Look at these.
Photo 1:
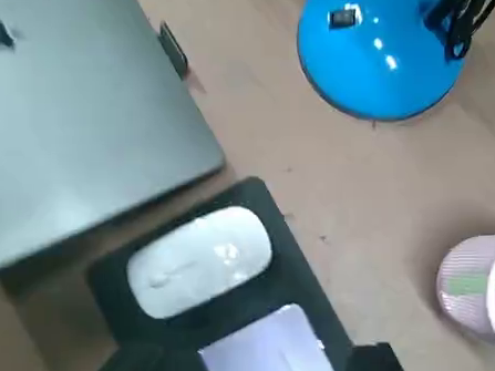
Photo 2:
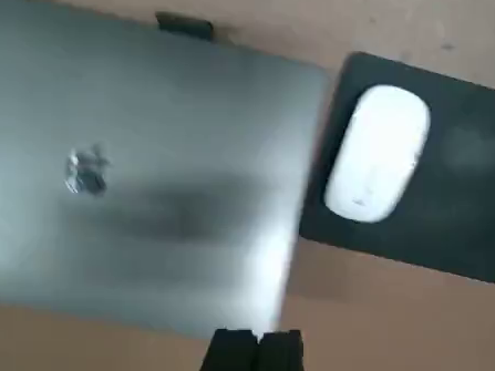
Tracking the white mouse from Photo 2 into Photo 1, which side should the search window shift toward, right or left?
Left
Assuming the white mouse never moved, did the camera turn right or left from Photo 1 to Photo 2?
Left
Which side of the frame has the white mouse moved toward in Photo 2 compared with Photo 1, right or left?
Right
